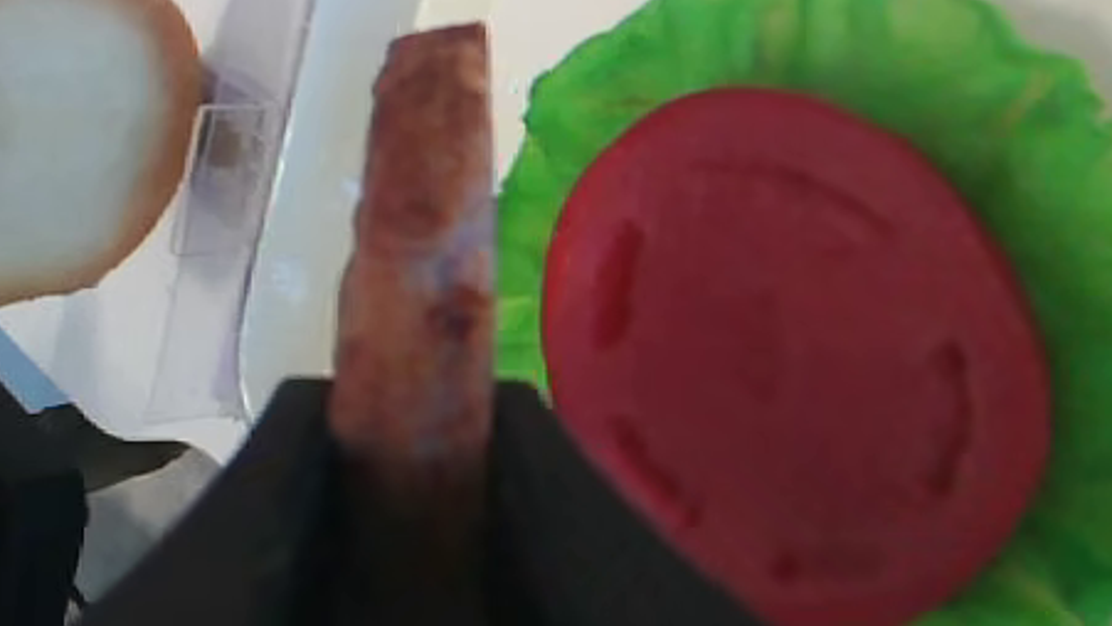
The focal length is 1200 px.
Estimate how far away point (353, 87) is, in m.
0.277
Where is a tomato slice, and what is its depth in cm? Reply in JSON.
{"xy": [795, 365], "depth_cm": 18.4}
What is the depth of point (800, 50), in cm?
19.1
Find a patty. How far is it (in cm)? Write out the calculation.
Pixel: (417, 227)
Opposite edges: (328, 416), (491, 418)
Size in the image = sqrt((491 - 328)^2 + (418 - 416)^2) = 163 px
True size ≈ 1.4 cm
Depth = focal length * true size / size in the image = 1200 * 1.4 / 163 = 10.3 cm
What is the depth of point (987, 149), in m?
0.170
